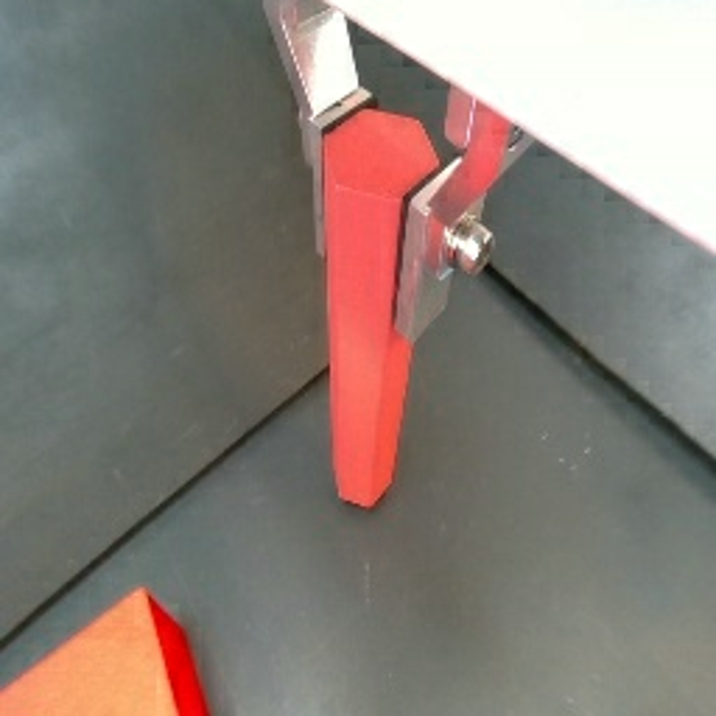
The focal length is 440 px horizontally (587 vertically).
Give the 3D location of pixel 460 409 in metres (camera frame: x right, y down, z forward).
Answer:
(0.068, 0.022, 0.270)

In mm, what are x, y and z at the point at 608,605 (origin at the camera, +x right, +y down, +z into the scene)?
(128, 91, 214)

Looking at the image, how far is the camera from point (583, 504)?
23.9 cm

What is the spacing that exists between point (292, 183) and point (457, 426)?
0.486 feet

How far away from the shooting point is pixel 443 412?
27.0cm

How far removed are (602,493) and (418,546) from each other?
0.350ft

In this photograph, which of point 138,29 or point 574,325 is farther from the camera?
point 574,325

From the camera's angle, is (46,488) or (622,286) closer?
(46,488)

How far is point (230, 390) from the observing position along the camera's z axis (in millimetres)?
251

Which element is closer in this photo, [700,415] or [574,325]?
[700,415]

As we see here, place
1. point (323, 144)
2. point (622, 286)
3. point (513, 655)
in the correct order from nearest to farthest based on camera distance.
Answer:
point (323, 144) → point (513, 655) → point (622, 286)

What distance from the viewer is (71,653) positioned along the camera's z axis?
0.165 meters

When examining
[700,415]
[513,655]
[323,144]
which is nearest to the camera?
[323,144]

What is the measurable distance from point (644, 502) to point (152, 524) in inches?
10.68

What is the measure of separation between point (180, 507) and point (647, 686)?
240 mm

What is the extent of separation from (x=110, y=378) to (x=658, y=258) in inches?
12.28

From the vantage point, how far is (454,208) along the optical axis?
12.4cm

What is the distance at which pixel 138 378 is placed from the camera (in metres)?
0.229

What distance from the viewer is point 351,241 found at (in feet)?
0.463

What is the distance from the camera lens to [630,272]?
265mm

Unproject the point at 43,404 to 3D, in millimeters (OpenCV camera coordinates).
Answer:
(-149, 16, 211)

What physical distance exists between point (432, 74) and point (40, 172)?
0.238 metres

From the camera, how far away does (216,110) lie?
0.793 ft
